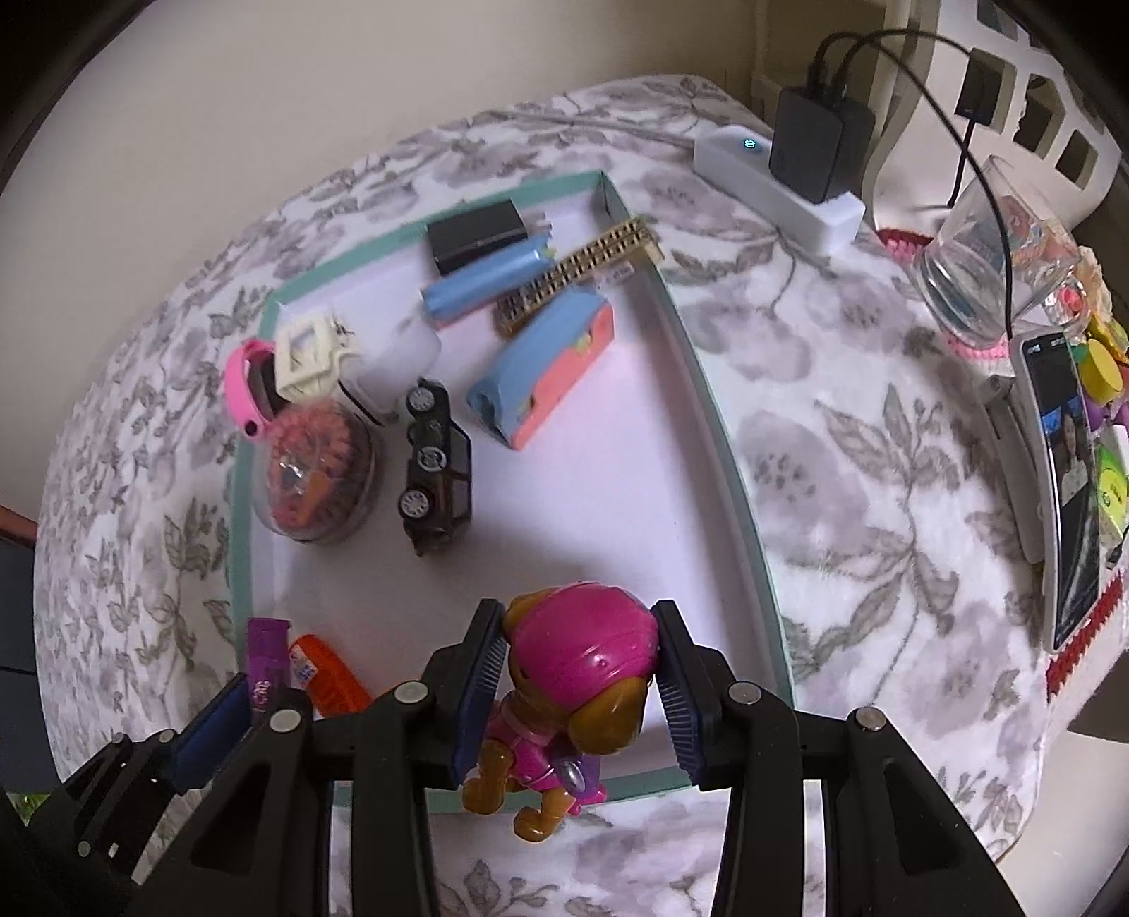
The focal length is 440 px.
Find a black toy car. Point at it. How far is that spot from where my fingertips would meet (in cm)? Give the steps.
Where the fingertips would meet: pixel (576, 617), depth ≈ 12.9 cm
Black toy car: pixel (432, 504), depth ≈ 15.3 cm
Ahead = object depth - fingertip depth = 15.3 - 12.9 = 2.4 cm
Right of the fingertips ≈ -5.2 cm
Down from the fingertips ≈ -3.4 cm
Straight-line distance = √(ahead² + right² + down²) = √(2.4² + (-5.2)² + (-3.4)²) = 6.7 cm
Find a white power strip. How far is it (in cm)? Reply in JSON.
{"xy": [731, 157], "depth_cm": 19.7}
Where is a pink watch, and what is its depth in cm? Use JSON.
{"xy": [252, 415], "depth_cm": 17.1}
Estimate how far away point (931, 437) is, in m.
0.161
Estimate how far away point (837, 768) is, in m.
0.061
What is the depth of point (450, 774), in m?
0.065
